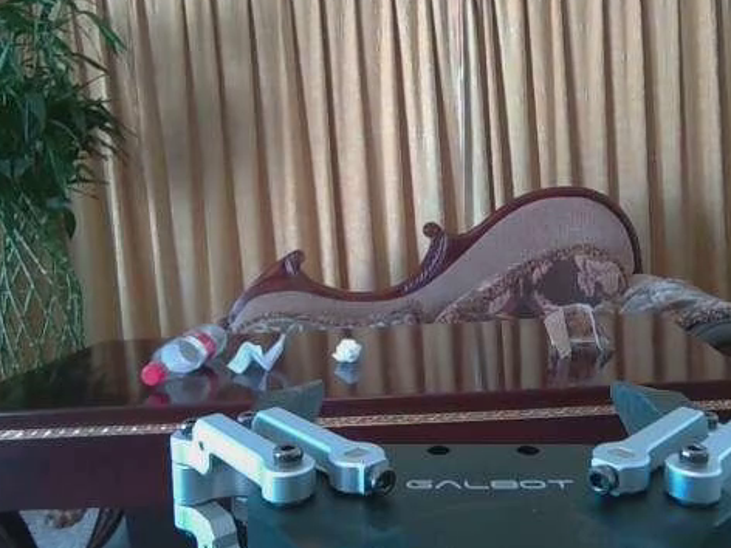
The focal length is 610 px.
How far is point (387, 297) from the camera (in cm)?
242.6
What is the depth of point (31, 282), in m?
2.317
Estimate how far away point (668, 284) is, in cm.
202.4
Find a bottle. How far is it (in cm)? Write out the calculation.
Pixel: (189, 350)
Edges: (174, 337), (191, 371)
Size in pixels = √((191 − 174)² + (371 − 337)²) = 38 px
True size ≈ 6.1 cm
Distance from the camera = focal length × true size / size in pixels = 610 × 6.1 / 38 = 97.9 cm
